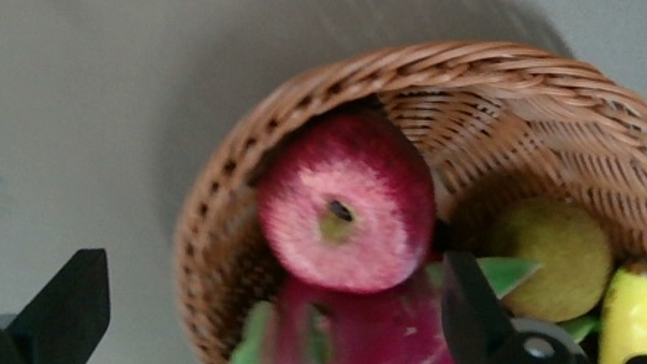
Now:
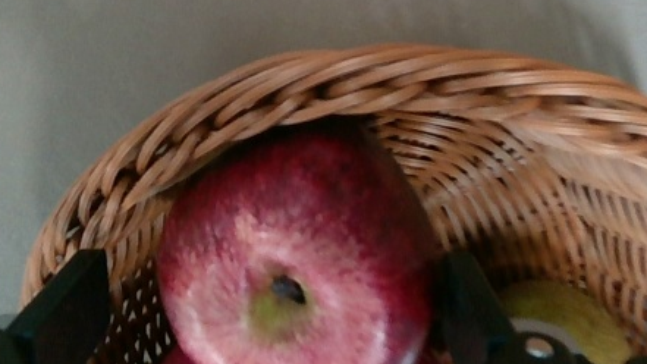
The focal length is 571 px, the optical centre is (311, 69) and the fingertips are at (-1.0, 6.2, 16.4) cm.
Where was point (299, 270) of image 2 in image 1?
[343, 195]
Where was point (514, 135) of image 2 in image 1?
[483, 98]
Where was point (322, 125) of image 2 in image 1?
[340, 110]
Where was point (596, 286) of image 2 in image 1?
[577, 198]
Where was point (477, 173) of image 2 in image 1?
[465, 131]
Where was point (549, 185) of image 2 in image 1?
[519, 129]
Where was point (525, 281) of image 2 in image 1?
[521, 202]
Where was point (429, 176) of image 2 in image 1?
[431, 140]
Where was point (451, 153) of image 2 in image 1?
[442, 119]
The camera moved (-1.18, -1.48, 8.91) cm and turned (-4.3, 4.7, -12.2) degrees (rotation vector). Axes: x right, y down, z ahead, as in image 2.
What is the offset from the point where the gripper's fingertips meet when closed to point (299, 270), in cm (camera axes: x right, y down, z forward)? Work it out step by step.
In image 1: (343, 195)
Lens distortion: small
With the camera's turn undone = (343, 195) rotated by (4.3, -4.7, 12.2) degrees = (274, 150)
Disparity in y = 150 - 270 = -120 px
Pixels from centre = 150 - 69 = 81 px
Depth = (focal length * move down - pixels from centre * move ahead) / disparity = (571 * (-1.48) - 81 * 8.91) / (-120) = (-845.08 - 721.71) / (-120) = -1566.79 / (-120) = 13.1 cm
Right of the camera = (x - centre x) * depth / focal length = (299 - 311) * 13.1 / 571 = -0.3 cm
Down from the camera = (y - centre y) * depth / focal length = (270 - 69) * 13.1 / 571 = 4.6 cm
From the fingertips = (right, down, depth) - fingertips = (-0.3, 4.6, 13.1) - (-1.0, 6.2, 16.4) = (0.7, -1.6, -3.3) cm
Is that point where the fingertips would close? no
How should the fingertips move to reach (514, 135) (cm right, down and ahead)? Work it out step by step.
In image 1: (483, 98)
Lens distortion: small
With the camera's turn undone = (483, 98) rotated by (4.3, -4.7, 12.2) degrees = (428, 85)
Disparity in x = 428 - 514 = -86 px
Pixels from centre = 428 - 311 = 117 px
Depth = (focal length * move right - pixels from centre * move ahead) / disparity = (571 * (-1.18) - 117 * 8.91) / (-86) = (-673.78 - 1042.47) / (-86) = -1716.25 / (-86) = 20.0 cm
Right of the camera = (x - centre x) * depth / focal length = (514 - 311) * 20.0 / 571 = 7.1 cm
Down from the camera = (y - centre y) * depth / focal length = (135 - 69) * 20.0 / 571 = 2.3 cm
From the fingertips = (right, down, depth) - fingertips = (7.1, 2.3, 20.0) - (-1.0, 6.2, 16.4) = (8.1, -3.9, 3.6) cm
Is that point where the fingertips would close? no
